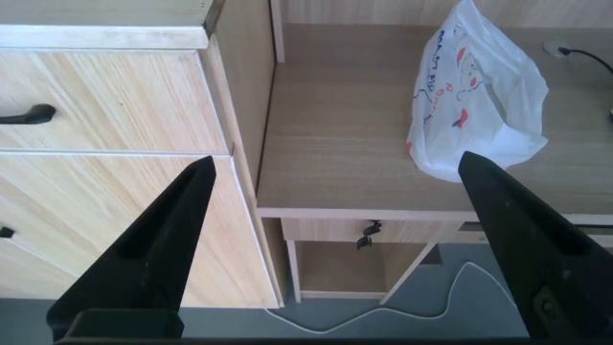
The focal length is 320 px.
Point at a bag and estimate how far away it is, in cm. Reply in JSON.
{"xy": [479, 91], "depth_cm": 38.9}
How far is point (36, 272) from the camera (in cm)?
77.6
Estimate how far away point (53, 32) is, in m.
0.232
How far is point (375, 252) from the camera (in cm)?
101.4
